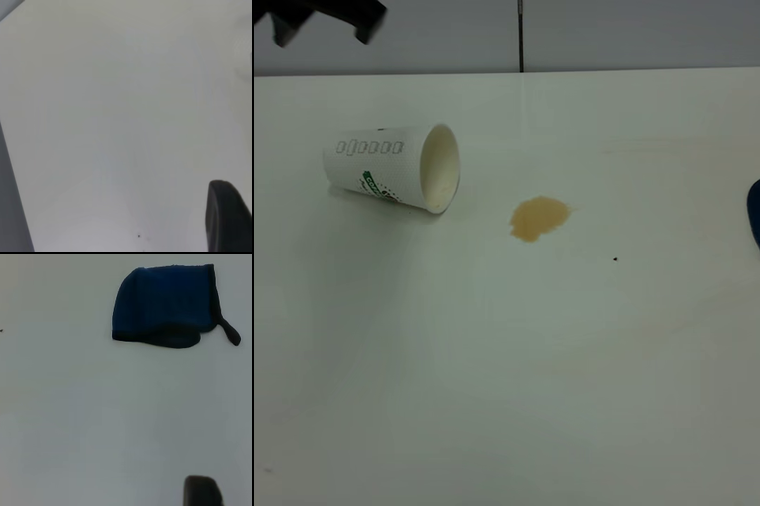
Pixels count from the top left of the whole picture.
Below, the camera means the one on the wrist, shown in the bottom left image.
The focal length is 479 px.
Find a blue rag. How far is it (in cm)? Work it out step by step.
Position in the image: (166, 308)
Edge pixels: (114, 308), (219, 305)
Apparent size = √((219 - 114)² + (308 - 305)²) = 105 px
True size ≈ 13.4 cm
Distance = focal length · true size / apparent size = 479 · 13.4 / 105 = 61.1 cm
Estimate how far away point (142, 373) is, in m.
0.566
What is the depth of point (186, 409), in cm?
54.0
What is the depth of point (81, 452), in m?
0.514
